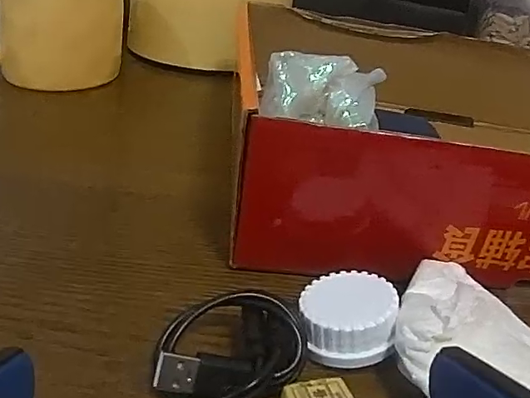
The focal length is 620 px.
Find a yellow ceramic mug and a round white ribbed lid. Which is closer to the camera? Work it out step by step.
Yellow ceramic mug: pixel (58, 38), depth ≈ 41.1 cm
Round white ribbed lid: pixel (349, 318), depth ≈ 21.8 cm
Compare the depths: 21.8 < 41.1
Answer: round white ribbed lid
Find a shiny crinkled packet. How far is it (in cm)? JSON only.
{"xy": [319, 87], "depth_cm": 28.5}
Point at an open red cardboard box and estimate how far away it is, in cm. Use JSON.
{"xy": [403, 210], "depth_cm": 24.5}
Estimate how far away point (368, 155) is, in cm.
23.2
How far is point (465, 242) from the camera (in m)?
0.253
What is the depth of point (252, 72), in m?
0.271
